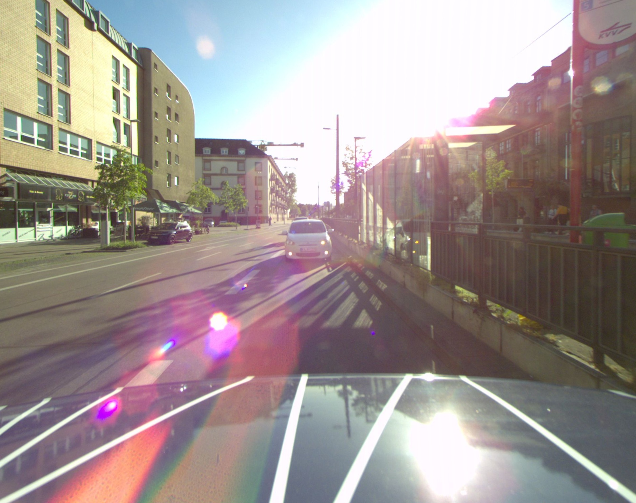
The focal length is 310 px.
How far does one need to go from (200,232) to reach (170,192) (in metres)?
9.46

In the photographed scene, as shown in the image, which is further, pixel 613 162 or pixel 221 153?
pixel 221 153

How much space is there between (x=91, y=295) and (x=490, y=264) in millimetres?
8318

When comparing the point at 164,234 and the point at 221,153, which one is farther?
the point at 221,153

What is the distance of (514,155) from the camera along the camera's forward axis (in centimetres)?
3854

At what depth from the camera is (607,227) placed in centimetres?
1531

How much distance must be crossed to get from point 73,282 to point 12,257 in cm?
870

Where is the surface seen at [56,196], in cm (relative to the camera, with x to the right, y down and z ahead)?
(-1760, -369, 1967)

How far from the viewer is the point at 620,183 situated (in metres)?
26.9

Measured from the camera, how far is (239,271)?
33.2 feet

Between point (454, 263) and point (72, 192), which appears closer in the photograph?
point (454, 263)

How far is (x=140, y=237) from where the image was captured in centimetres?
2549

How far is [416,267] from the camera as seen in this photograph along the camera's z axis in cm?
627

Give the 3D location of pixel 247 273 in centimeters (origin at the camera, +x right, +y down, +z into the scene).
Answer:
(-220, 66, 950)

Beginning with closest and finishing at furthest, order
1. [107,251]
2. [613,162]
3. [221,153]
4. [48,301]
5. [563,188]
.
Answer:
[48,301]
[107,251]
[613,162]
[563,188]
[221,153]

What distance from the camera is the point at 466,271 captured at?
13.0ft

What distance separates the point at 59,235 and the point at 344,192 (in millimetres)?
23954

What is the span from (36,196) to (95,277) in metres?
14.1

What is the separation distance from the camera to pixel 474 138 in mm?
6155

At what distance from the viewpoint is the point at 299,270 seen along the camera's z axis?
32.8 feet

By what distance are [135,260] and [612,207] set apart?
128ft

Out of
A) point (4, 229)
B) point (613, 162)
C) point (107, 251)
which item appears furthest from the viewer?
point (613, 162)

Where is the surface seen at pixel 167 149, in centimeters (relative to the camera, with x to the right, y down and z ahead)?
(-1807, -1211, 3493)
